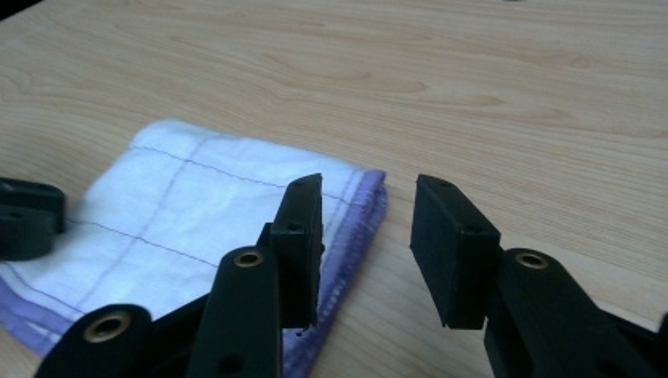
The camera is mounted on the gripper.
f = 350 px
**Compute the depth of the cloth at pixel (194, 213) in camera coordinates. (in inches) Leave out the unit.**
6.6

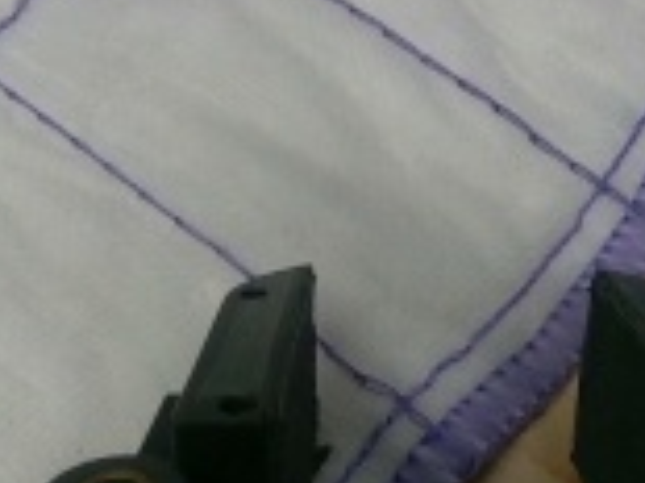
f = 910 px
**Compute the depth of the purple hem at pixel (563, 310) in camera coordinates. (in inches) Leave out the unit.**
4.7

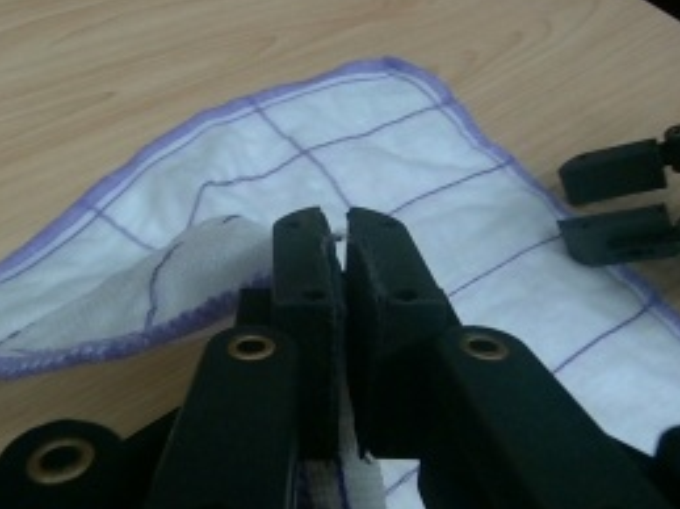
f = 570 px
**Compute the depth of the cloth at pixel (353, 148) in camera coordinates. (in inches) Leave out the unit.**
10.6

